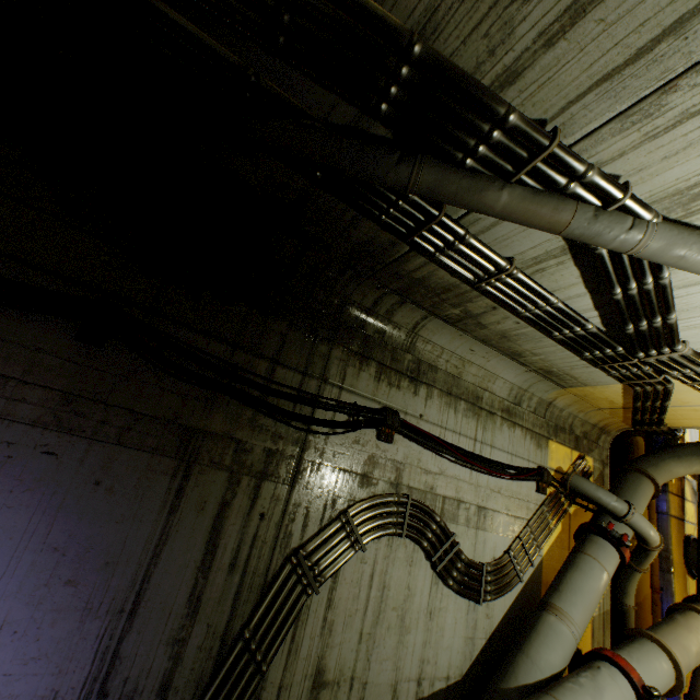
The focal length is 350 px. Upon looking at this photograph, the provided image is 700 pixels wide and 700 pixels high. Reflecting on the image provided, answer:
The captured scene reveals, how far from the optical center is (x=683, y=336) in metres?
3.44

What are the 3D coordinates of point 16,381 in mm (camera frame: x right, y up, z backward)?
(-2450, -229, -2574)

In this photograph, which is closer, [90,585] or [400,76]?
[400,76]

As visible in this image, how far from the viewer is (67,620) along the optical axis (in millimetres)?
2482

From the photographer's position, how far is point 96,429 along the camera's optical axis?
2760 millimetres

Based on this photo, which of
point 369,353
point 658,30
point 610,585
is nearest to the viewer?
point 658,30

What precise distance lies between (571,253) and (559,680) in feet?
14.1

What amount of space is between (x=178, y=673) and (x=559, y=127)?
4602mm

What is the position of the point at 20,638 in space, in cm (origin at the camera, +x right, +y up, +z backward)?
(-222, -194, -235)

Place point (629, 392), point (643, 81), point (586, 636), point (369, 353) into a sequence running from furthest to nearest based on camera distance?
point (586, 636) → point (629, 392) → point (369, 353) → point (643, 81)

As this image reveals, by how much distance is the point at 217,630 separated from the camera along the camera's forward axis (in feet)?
9.59

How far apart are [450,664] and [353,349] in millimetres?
3766

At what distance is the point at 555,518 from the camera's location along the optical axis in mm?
5332

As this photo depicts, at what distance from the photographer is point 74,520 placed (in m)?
2.60

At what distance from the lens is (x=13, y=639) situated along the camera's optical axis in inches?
92.0

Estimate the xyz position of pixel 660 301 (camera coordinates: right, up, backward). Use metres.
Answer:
(2.54, 0.40, -2.87)

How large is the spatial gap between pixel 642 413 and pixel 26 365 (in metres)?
7.39

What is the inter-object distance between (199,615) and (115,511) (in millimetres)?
1110

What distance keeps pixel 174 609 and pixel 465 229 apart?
3807 millimetres

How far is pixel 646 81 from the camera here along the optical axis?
1.67 metres

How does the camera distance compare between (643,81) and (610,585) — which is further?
(610,585)

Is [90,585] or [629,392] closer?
[90,585]

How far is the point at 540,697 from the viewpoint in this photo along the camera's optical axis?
337 centimetres
